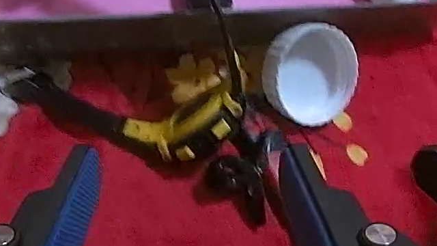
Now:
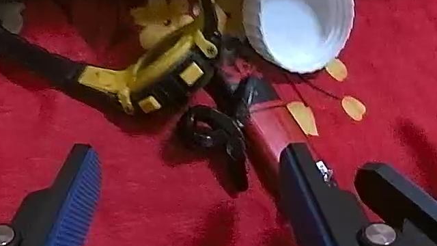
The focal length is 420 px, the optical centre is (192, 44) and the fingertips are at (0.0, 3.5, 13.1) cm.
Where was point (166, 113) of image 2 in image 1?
[198, 161]
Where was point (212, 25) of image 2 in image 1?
[238, 88]
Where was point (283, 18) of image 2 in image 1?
[297, 79]
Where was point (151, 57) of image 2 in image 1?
[184, 113]
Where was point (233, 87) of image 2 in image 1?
[254, 138]
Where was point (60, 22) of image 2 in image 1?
[103, 80]
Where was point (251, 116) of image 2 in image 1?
[269, 162]
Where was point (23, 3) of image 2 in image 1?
[70, 62]
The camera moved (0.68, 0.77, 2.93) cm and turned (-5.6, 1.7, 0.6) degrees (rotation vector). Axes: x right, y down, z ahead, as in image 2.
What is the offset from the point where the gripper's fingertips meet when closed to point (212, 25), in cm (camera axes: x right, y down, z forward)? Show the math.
In image 1: (238, 88)
Lens distortion: small
Without the rotation = (238, 88) rotated by (5.6, -1.7, -0.6) degrees = (225, 46)
Disparity in y = 46 − 25 = 21 px
Pixels from centre = 46 − 44 = 2 px
Depth = (focal length × move down − pixels from centre × move ahead) / disparity = (420 × 0.77 − 2 × 2.93) / 21 = (323.4 − 5.86) / 21 = 317.54 / 21 = 15.1 cm
Right of the camera = (x − centre x) × depth / focal length = (212 − 192) × 15.1 / 420 = 0.7 cm
Down from the camera = (y − centre y) × depth / focal length = (25 − 44) × 15.1 / 420 = -0.7 cm
From the fingertips = (right, down, depth) − fingertips = (0.7, -0.7, 15.1) − (0.0, 3.5, 13.1) = (0.7, -4.2, 2.0) cm
Between the fingers? no
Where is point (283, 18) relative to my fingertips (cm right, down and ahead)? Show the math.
In image 1: (297, 79)
Lens distortion: small
Without the rotation = (297, 79) rotated by (5.6, -1.7, -0.6) degrees = (284, 37)
Disparity in y = 37 − 18 = 19 px
Pixels from centre = 37 − 44 = -7 px
Depth = (focal length × move down − pixels from centre × move ahead) / disparity = (420 × 0.77 − (-7) × 2.93) / 19 = (323.4 − (-20.51)) / 19 = 343.91 / 19 = 18.1 cm
Right of the camera = (x − centre x) × depth / focal length = (283 − 192) × 18.1 / 420 = 3.9 cm
Down from the camera = (y − centre y) × depth / focal length = (18 − 44) × 18.1 / 420 = -1.1 cm
From the fingertips = (right, down, depth) − fingertips = (3.9, -1.1, 18.1) − (0.0, 3.5, 13.1) = (3.9, -4.6, 5.0) cm
Between the fingers? no
